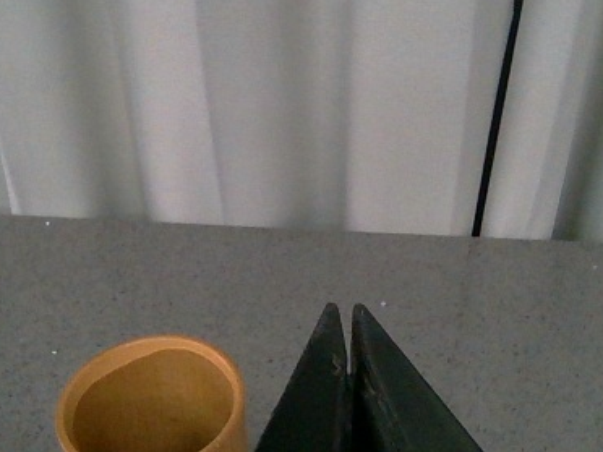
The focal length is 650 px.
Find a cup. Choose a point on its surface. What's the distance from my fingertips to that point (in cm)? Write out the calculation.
Where the fingertips would meet: pixel (326, 321), depth ≈ 10.0 cm
Cup: pixel (149, 418), depth ≈ 33.1 cm
Ahead = object depth - fingertip depth = 33.1 - 10.0 = 23.1 cm
Right of the fingertips ≈ -7.3 cm
Down from the fingertips ≈ 10.2 cm
Total distance = √(ahead² + right² + down²) = √(23.1² + (-7.3)² + 10.2²) = 26.3 cm
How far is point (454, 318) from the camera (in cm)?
51.9
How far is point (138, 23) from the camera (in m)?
0.54
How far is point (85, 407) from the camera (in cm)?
29.4
